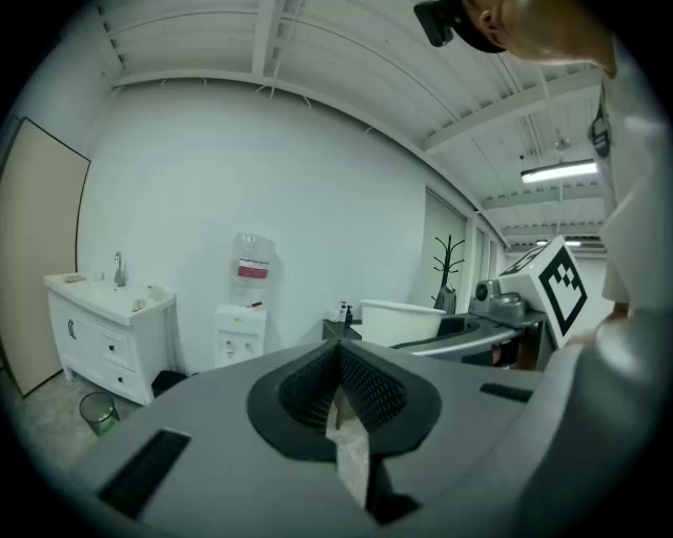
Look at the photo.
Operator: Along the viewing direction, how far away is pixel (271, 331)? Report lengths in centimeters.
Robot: 112.7 centimeters.
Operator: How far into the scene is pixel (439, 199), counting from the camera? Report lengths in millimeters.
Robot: 2125 millimeters.
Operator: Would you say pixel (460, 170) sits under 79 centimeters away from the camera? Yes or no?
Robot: No.
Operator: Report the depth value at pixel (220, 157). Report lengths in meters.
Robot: 0.890 meters.
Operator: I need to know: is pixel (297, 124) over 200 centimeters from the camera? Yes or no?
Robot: No.
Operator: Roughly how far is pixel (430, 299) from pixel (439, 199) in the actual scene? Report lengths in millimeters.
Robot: 1560 millimeters.
